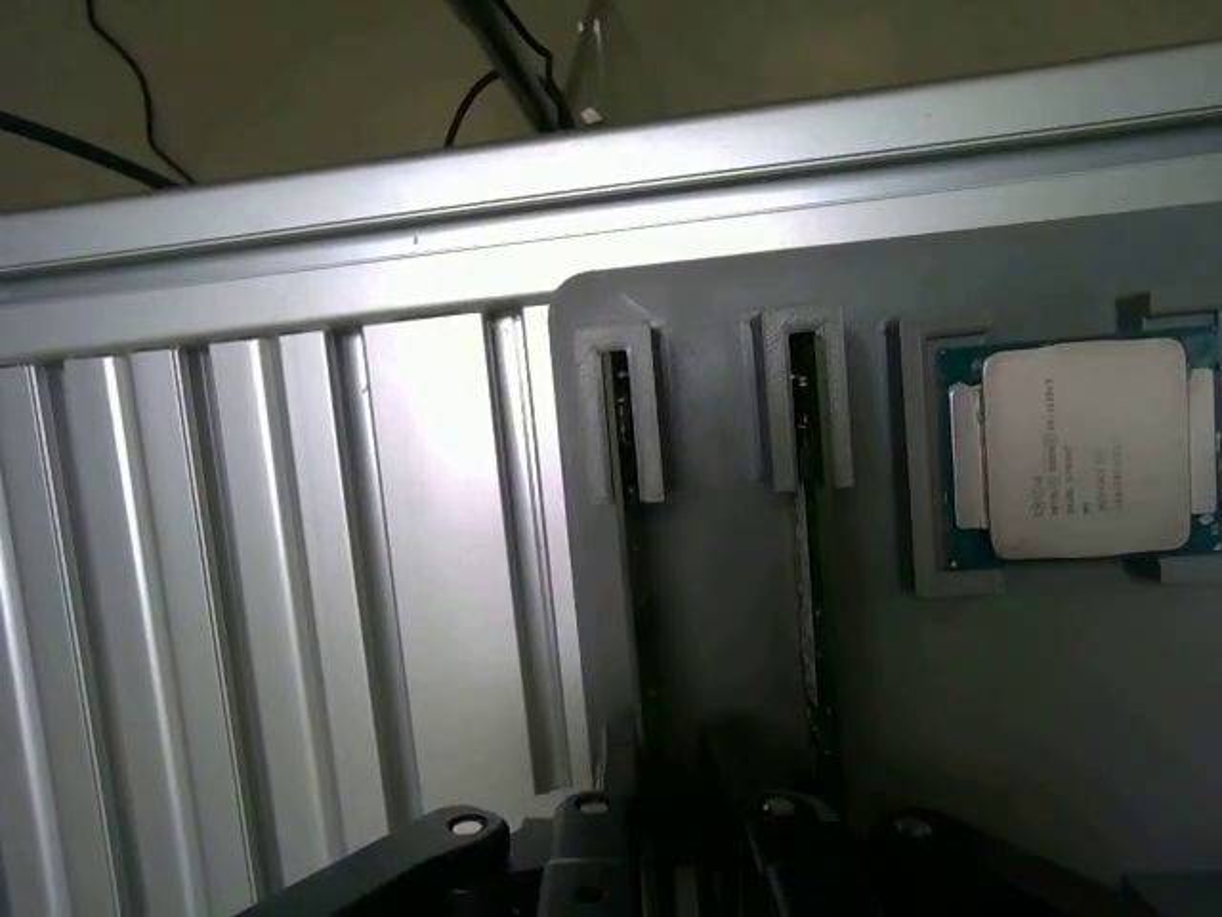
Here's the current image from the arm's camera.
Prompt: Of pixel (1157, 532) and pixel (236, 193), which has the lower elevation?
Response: pixel (236, 193)

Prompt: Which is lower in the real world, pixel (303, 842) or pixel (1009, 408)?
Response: pixel (303, 842)

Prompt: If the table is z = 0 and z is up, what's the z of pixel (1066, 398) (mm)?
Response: around 24 mm

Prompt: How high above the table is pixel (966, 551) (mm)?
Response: around 21 mm

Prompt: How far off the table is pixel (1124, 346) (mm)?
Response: around 23 mm

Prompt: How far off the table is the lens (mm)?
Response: around 178 mm

